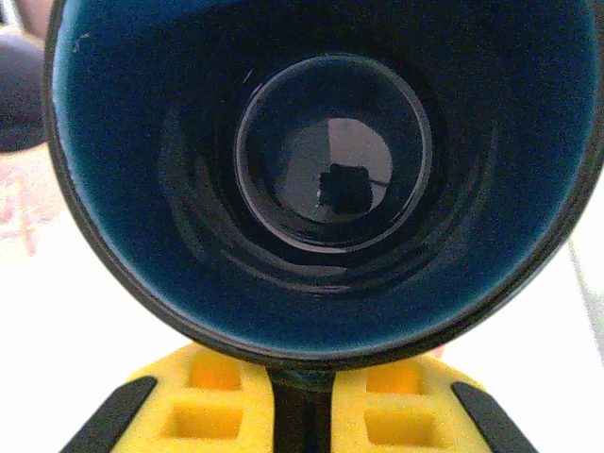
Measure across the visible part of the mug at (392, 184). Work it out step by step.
True size ~ 8.3 cm
Opposite edges: (61, 184), (593, 184)
Apparent size = 593 - 61 = 532 px
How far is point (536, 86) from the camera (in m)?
0.07
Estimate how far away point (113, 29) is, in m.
0.07
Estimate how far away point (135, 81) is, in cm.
8.1
